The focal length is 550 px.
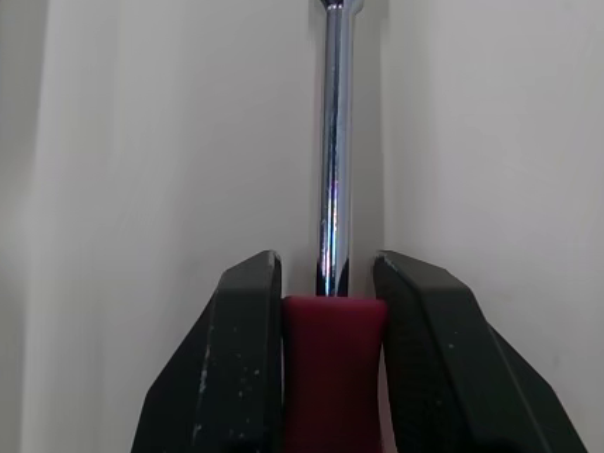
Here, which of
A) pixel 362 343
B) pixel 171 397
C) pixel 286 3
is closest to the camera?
pixel 171 397

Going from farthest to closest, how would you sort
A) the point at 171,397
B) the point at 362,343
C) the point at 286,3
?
the point at 286,3, the point at 362,343, the point at 171,397

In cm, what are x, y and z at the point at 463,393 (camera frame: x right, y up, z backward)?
(1.8, -1.9, -6.2)

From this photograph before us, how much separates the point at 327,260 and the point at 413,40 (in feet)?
0.15

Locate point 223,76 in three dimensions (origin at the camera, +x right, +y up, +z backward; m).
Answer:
(-0.016, 0.030, -0.111)

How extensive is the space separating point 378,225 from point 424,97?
2.6 centimetres

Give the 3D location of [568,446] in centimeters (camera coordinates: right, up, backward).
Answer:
(2.9, -2.4, -6.0)

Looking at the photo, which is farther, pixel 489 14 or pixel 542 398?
pixel 489 14

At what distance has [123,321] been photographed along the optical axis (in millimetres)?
108

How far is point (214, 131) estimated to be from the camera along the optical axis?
0.11 metres

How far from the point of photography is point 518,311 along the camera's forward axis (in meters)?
0.10

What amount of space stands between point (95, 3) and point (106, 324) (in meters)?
0.07

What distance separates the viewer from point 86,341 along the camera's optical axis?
0.355 ft

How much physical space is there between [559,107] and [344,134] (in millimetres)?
39

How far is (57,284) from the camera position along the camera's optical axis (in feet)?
0.36

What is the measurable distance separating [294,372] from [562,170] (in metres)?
0.06

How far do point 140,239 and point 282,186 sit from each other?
0.100 feet

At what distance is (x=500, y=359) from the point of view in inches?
2.60

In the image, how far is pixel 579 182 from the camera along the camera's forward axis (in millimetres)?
98

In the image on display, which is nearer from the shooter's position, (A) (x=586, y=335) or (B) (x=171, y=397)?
(B) (x=171, y=397)

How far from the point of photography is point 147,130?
0.11 metres

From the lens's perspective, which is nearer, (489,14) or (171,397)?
(171,397)

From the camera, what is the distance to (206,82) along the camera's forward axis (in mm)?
111
